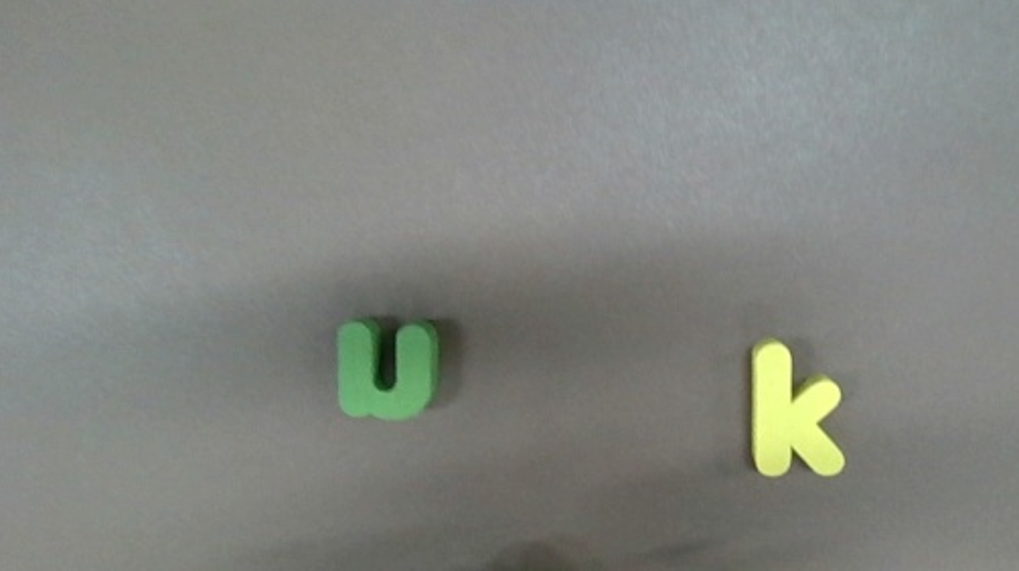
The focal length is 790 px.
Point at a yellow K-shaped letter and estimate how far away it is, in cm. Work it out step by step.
Position in the image: (785, 420)
Edge pixels: (753, 408), (836, 405)
Size in pixels = √((836 - 753)² + (408 - 405)²) = 83 px
Actual size ≈ 2.0 cm
Depth = focal length × actual size / size in pixels = 790 × 2.0 / 83 = 19.0 cm
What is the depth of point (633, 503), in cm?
20.4
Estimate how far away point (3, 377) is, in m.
0.20
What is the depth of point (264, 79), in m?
0.19
